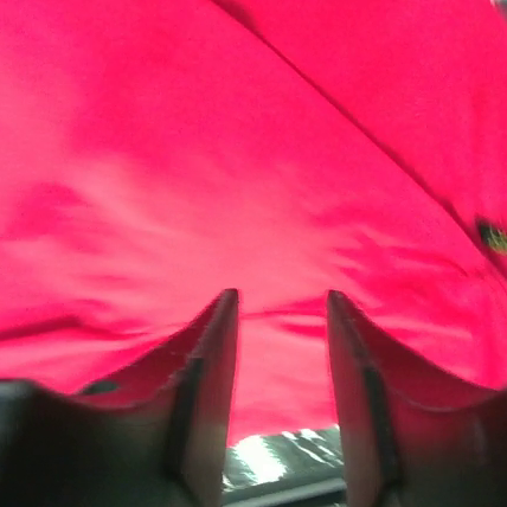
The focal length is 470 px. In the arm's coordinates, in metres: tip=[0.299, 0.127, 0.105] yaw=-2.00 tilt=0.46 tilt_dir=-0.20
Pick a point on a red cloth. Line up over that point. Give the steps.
Red cloth: at (141, 135)
Going straight down, the gripper lands at: (302, 209)
Error right in the picture ≈ -0.073 m
Error up in the picture ≈ 0.037 m
Picture right, in the arm's axes = (cos(yaw), sin(yaw)) = (cos(-2.00), sin(-2.00)) = (-0.416, -0.909)
Picture up, in the arm's axes = (-sin(yaw), cos(yaw)) = (0.909, -0.416)
Move = error right * picture right + error up * picture up = -0.073 * (-0.416, -0.909) + 0.037 * (0.909, -0.416) = (0.064, 0.051) m
New position = tip + move = (0.299, 0.127) + (0.064, 0.051) = (0.363, 0.178) m
Distance to move = sqrt(0.064^2 + 0.051^2) = 0.082 m
Lined up to begin with (within 0.02 m)? 0.082 >= 0.02, so no
